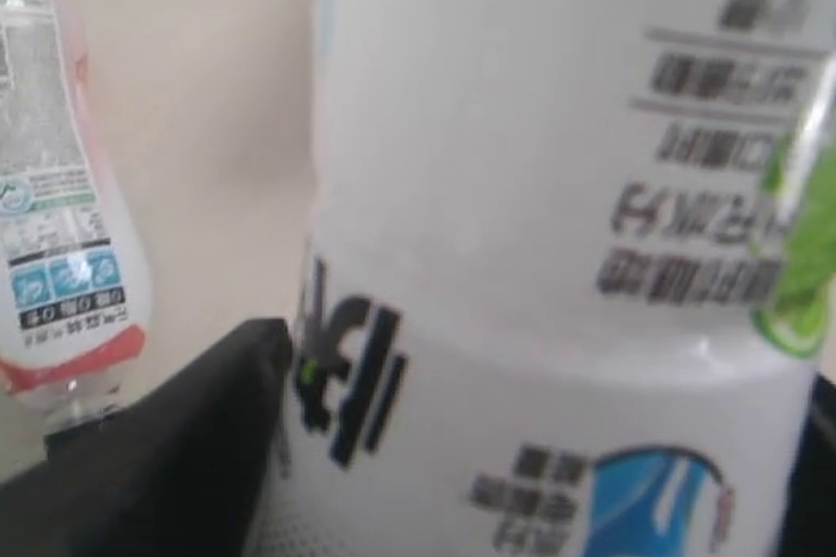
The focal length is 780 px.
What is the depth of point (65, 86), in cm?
31.4
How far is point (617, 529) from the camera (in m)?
0.067
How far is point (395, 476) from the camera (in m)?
0.068
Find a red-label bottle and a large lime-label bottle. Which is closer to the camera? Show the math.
Red-label bottle: pixel (56, 208), depth ≈ 29.2 cm
Large lime-label bottle: pixel (571, 191), depth ≈ 5.9 cm
Depths: 5.9 < 29.2
Closer: large lime-label bottle
